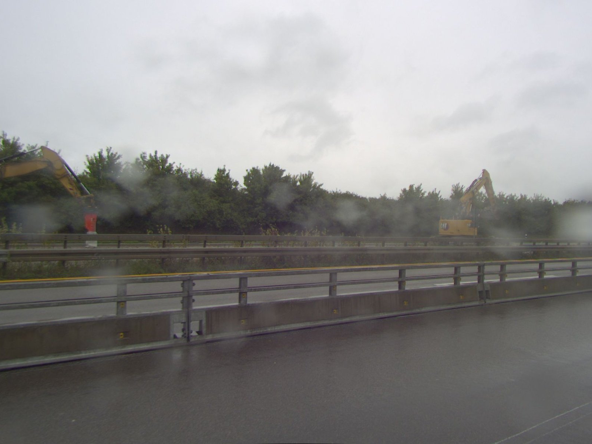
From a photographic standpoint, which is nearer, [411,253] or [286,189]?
[411,253]

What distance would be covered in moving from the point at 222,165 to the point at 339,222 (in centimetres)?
1506

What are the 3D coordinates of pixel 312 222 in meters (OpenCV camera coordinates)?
(1.94, 0.07, 41.77)

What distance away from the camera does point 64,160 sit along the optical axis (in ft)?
74.3

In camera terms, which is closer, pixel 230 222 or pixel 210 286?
pixel 210 286

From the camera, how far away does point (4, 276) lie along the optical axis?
9615 mm

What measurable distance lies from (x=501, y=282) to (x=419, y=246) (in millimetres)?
9355

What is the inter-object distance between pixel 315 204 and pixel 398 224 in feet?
45.2

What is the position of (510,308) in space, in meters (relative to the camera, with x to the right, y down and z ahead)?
(5.15, 2.00, 8.66)

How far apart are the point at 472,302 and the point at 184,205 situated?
31.5 meters

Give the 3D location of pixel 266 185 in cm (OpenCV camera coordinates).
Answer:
(-325, -381, 3978)

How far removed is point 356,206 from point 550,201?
146 feet

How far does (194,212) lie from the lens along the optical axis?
1407 inches

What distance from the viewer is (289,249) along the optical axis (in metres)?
13.7

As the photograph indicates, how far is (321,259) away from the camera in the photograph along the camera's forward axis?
14.8 meters

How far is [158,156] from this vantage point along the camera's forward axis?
123ft

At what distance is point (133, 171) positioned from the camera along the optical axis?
3433 cm

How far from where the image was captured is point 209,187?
1517 inches

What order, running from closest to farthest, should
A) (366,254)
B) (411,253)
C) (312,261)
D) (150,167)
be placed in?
(312,261), (366,254), (411,253), (150,167)

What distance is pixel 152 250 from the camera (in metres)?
11.4

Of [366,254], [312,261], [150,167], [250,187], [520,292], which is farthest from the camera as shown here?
[250,187]

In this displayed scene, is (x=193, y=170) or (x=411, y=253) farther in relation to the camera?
(x=193, y=170)

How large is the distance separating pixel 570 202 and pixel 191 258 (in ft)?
279
